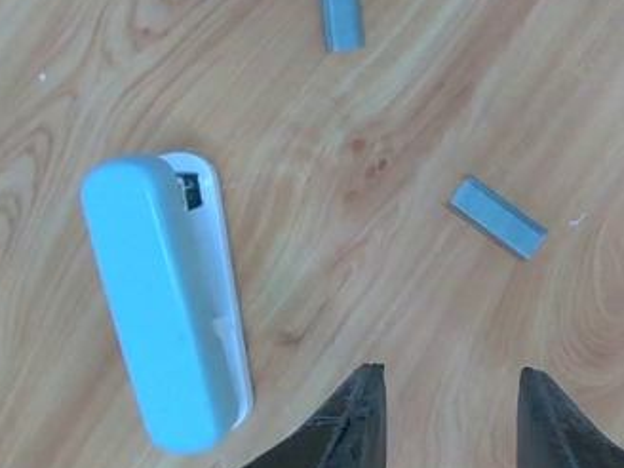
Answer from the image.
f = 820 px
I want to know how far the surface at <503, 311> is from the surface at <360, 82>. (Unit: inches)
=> 3.9
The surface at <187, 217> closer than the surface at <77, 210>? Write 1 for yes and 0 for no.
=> 1
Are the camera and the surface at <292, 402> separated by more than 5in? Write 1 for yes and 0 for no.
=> 1
